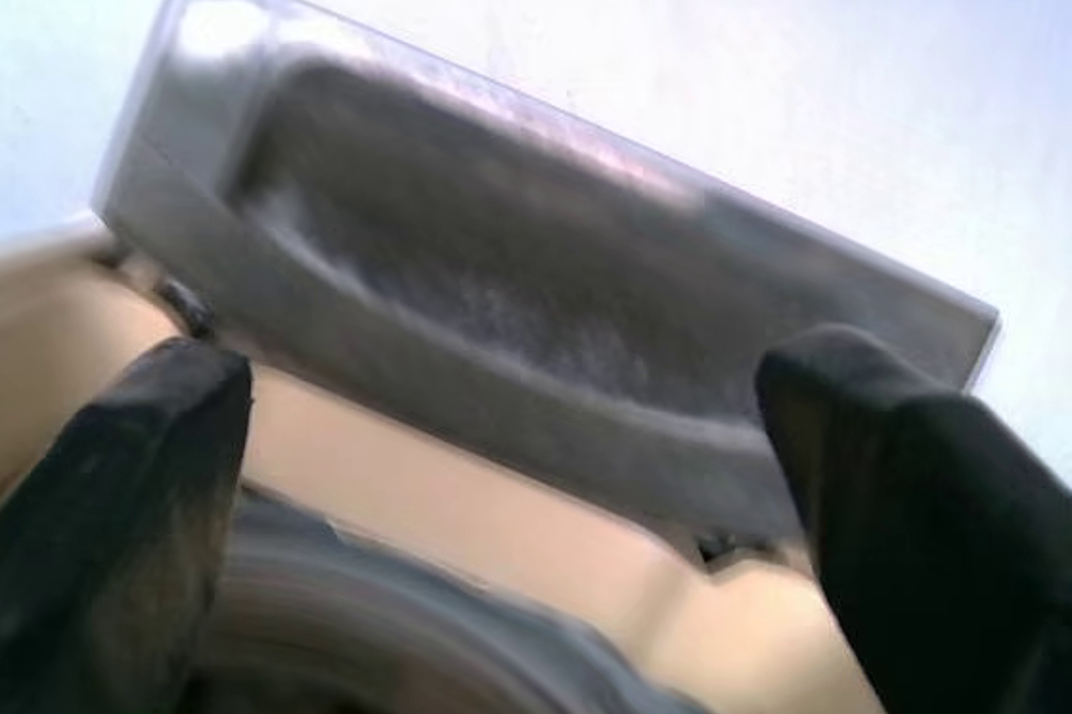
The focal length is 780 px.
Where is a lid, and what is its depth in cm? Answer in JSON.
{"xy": [554, 299], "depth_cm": 38.5}
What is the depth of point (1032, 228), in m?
0.511
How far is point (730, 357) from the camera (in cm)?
38.2
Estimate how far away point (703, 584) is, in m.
0.388
